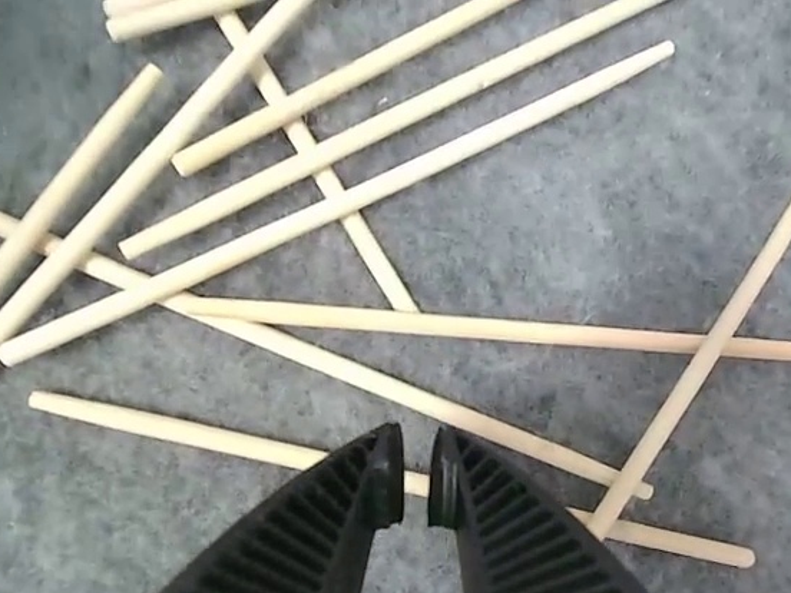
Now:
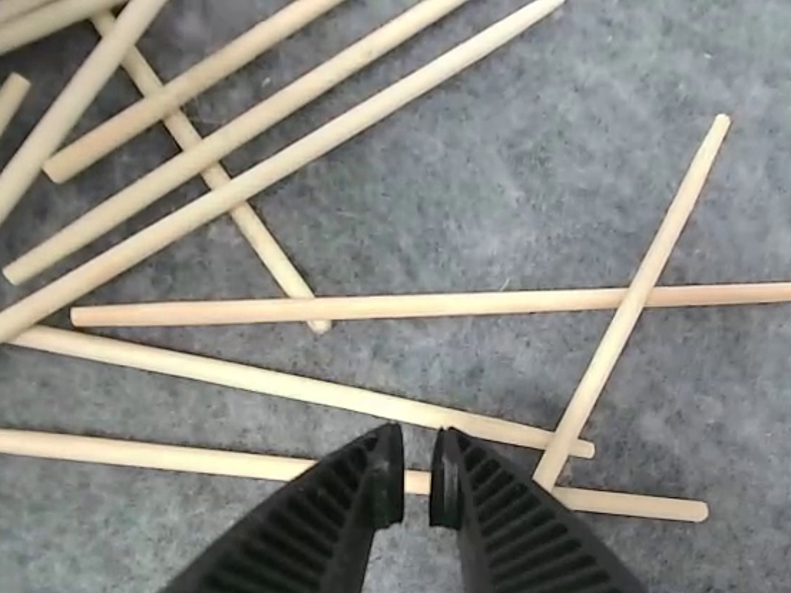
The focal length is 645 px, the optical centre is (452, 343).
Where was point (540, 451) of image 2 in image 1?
[604, 487]
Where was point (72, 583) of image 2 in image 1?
[152, 557]
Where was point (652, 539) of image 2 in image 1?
[698, 579]
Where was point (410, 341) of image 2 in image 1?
[490, 363]
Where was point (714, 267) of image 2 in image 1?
[784, 323]
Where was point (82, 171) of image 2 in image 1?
[205, 167]
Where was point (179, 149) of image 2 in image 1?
[295, 152]
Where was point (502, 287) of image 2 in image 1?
[583, 321]
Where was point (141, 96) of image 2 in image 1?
[265, 104]
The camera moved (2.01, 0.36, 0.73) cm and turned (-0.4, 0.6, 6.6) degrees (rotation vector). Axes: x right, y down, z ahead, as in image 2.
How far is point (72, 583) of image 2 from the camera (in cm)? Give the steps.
Match in image 1: (152, 557)
Lens distortion: small
With the camera's turn undone = (152, 557) rotated by (0.4, -0.6, -6.6) degrees = (171, 587)
Disparity in x = 171 − 72 = 99 px
Pixels from centre = 171 − 452 = -281 px
Depth = (focal length × move right − pixels from centre × move ahead) / disparity = (645 × 2.01 − (-281) × 0.73) / 99 = (1296.45 − (-205.13)) / 99 = 1501.58 / 99 = 15.2 cm
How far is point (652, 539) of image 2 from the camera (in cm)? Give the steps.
Match in image 1: (698, 579)
Lens distortion: small
With the camera's turn undone = (698, 579) rotated by (0.4, -0.6, -6.6) degrees = (715, 544)
Disparity in x = 715 − 652 = 63 px
Pixels from centre = 715 − 452 = 263 px
Depth = (focal length × move right − pixels from centre × move ahead) / disparity = (645 × 2.01 − 263 × 0.73) / 63 = (1296.45 − 191.99) / 63 = 1104.46 / 63 = 17.5 cm
